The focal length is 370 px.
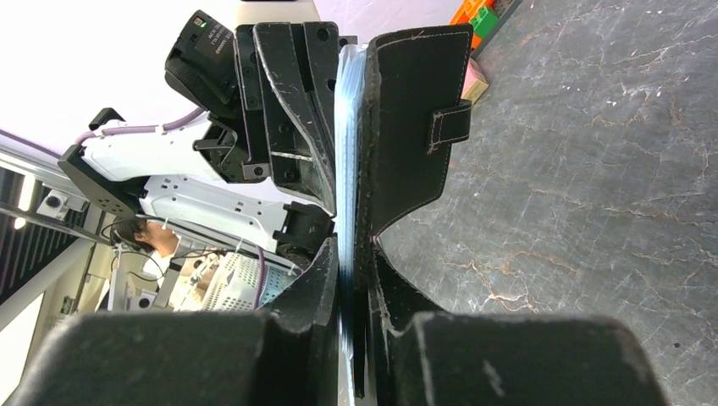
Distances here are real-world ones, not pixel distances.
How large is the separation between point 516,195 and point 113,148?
1.433 ft

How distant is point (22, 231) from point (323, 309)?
4.395 m

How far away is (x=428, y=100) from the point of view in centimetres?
13.2

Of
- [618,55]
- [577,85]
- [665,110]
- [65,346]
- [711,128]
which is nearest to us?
[65,346]

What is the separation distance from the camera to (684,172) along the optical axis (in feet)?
0.696

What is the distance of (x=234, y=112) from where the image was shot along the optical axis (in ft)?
1.056

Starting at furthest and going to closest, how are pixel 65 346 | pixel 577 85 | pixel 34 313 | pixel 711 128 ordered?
1. pixel 34 313
2. pixel 577 85
3. pixel 711 128
4. pixel 65 346

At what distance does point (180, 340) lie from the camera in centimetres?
3.3

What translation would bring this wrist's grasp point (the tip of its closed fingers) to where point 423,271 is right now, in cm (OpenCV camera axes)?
(7.9, 6.1, 27.8)

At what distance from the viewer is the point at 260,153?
0.252 m

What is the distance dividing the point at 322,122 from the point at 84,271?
200.86 inches

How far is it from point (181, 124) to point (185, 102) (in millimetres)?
397

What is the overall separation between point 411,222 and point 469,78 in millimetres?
207

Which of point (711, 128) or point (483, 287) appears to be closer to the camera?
point (711, 128)

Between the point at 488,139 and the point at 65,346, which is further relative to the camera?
the point at 488,139

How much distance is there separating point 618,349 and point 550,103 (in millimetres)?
366

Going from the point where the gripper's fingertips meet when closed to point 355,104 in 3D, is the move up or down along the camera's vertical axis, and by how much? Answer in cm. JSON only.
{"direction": "up", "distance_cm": 4.1}

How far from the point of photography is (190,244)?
0.875 metres

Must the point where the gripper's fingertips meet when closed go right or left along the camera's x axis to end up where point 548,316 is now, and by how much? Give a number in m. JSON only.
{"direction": "right", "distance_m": 0.020}

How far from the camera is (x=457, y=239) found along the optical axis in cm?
39.2

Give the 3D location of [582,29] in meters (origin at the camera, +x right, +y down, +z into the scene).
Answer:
(0.215, -0.167, 0.345)

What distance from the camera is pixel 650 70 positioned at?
26.0 centimetres

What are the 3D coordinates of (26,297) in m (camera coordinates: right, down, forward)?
(-3.155, 0.889, 3.464)

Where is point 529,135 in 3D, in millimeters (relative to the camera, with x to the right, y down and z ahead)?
(167, -66, 353)

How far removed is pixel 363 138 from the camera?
0.091 m

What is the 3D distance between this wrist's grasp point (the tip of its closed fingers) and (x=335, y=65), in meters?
0.123
